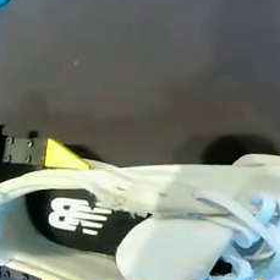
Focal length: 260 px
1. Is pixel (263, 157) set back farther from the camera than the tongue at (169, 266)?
yes
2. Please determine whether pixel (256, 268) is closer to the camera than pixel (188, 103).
yes
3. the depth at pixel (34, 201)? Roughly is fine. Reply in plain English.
0.20 meters.
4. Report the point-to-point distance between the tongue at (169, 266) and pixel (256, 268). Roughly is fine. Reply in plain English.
Estimated: 0.05 meters.
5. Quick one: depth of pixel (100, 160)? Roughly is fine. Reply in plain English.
Approximately 0.23 meters.
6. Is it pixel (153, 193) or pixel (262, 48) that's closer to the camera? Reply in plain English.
Pixel (153, 193) is closer.
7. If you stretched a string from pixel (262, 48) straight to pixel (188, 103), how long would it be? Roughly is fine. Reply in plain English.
Just about 0.08 meters.
